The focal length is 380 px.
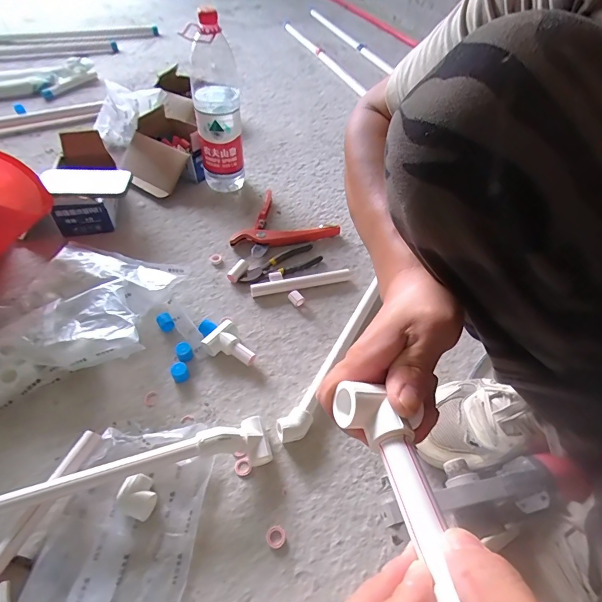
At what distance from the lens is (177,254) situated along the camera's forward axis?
70.5 cm

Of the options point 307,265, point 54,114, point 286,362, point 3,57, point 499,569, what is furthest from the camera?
point 3,57

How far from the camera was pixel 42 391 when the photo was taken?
515 millimetres

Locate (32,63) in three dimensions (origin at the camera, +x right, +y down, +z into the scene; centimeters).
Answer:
(-85.5, -75.7, 119.6)

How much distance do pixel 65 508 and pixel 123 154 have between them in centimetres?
75.5

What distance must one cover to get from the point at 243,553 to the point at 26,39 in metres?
1.75

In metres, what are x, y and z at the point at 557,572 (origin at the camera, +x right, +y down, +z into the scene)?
(0.245, 0.259, 0.358)

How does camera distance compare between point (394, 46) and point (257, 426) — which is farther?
point (394, 46)

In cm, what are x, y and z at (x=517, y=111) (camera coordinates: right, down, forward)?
(10.0, -8.8, 17.3)

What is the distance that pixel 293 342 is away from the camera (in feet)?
1.94

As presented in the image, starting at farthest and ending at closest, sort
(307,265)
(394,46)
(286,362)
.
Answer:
(394,46) > (307,265) > (286,362)

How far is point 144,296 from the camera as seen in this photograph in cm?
59.2

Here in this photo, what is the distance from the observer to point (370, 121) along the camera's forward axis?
1.223ft

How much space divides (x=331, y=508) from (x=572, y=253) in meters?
0.38

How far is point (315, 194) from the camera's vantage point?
845mm

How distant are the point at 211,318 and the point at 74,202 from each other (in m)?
0.33

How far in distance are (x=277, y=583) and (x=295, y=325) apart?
13.36 inches

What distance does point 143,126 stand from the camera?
0.87 meters

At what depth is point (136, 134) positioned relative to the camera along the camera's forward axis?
0.87 meters

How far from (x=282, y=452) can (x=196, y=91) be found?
660mm

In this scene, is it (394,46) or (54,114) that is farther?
(394,46)

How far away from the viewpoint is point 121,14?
1.52 m

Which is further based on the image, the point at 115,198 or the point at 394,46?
the point at 394,46
